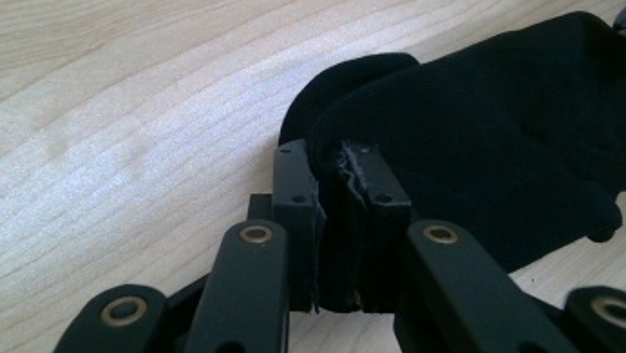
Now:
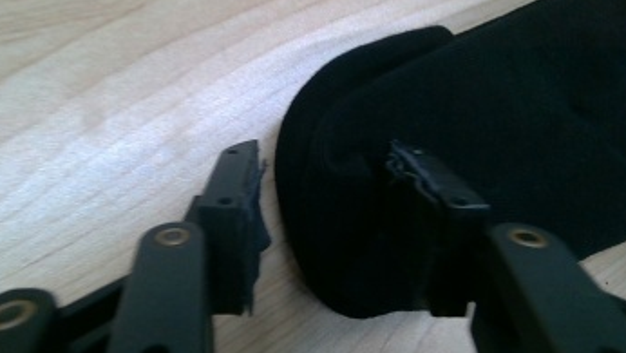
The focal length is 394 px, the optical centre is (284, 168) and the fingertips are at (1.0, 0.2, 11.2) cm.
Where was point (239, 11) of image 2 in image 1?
[190, 47]
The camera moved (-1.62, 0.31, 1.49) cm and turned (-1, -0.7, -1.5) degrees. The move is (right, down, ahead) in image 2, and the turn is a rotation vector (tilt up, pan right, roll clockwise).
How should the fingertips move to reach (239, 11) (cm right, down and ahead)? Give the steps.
In image 1: (190, 47)
Lens distortion: small
With the camera's turn undone = (190, 47) rotated by (1, 0.7, 1.5) degrees = (198, 37)
Parallax in x = 198 − 239 = -41 px
Pixels from centre = 198 − 284 = -86 px
Depth = (focal length × move right − pixels from centre × move ahead) / parallax = (394 × (-1.62) − (-86) × 1.49) / (-41) = (-638.28 − (-128.14)) / (-41) = -510.14 / (-41) = 12.4 cm
Right of the camera = (x − centre x) × depth / focal length = (239 − 284) × 12.4 / 394 = -1.4 cm
Down from the camera = (y − centre y) × depth / focal length = (11 − 168) × 12.4 / 394 = -4.9 cm
Offset = (right, down, depth) − fingertips = (-1.4, -4.9, 12.4) − (1.0, 0.2, 11.2) = (-2.4, -5.1, 1.2) cm
Between the fingers? no
